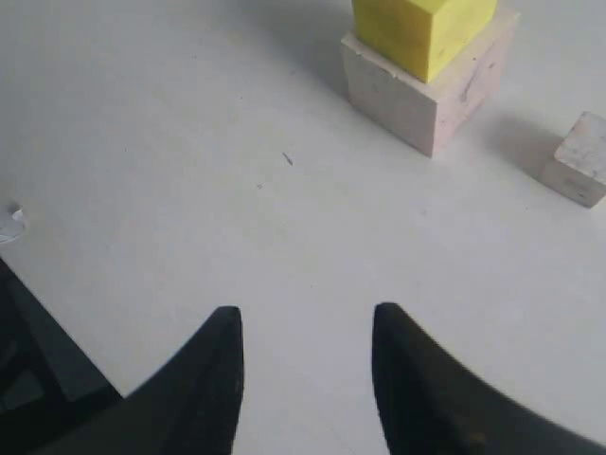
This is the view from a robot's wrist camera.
The camera's distance to the point at (225,197) comes out to 15.1 inches.
Looking at the point at (363,198) and the point at (28,312), the one further back is the point at (28,312).
Along the camera's viewing axis, the point at (62,416) is 16.1 inches out.
Taking depth into account, the point at (363,198) and the point at (28,312) are 12.6 inches apart.
The camera's distance to the point at (598,77) comes out to 13.6 inches.
